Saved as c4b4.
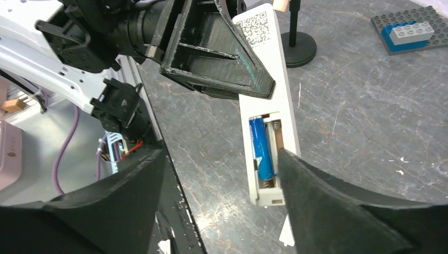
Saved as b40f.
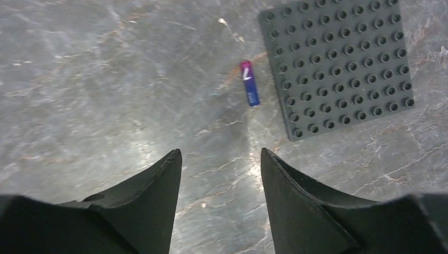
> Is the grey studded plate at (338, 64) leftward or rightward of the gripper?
Right.
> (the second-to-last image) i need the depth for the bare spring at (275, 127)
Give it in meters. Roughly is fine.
0.16 metres.
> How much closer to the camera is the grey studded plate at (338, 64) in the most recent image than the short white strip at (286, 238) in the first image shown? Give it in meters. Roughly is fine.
0.15 metres.
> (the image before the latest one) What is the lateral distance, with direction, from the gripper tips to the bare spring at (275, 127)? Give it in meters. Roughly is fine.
0.04 metres to the right.
